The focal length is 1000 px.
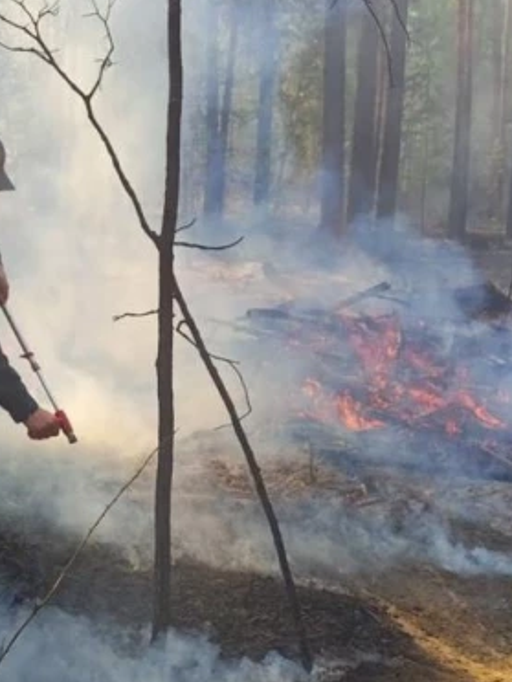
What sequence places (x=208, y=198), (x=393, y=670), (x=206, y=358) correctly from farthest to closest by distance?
(x=208, y=198) > (x=393, y=670) > (x=206, y=358)

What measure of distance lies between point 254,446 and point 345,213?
43.4 ft

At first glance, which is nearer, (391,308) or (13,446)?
(13,446)

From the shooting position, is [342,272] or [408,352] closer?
[408,352]

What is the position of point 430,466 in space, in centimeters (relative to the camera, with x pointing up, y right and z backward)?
(-96, 131, -779)

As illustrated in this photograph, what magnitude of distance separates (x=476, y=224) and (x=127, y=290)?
1703 cm

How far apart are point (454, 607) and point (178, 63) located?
10.9 ft

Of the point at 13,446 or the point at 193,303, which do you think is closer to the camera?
the point at 13,446

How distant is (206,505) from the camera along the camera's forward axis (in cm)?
671

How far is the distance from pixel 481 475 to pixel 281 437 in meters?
1.67

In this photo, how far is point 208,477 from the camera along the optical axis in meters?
7.41

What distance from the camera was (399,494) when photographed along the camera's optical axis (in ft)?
23.8

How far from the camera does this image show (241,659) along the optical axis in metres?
4.47

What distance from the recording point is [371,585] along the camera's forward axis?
5.69 metres

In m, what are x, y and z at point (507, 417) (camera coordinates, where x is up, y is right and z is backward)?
(-0.65, 2.13, -8.83)

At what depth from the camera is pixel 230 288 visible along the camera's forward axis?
48.3ft

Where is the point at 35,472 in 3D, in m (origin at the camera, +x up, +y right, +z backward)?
(-0.93, -1.56, -6.98)

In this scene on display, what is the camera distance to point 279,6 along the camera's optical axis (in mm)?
24945

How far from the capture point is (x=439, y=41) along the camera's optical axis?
36.2 m

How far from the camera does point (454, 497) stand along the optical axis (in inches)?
286

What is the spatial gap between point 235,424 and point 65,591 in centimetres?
178

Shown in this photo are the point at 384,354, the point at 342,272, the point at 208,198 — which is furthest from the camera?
the point at 208,198

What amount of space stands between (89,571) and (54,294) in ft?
27.1
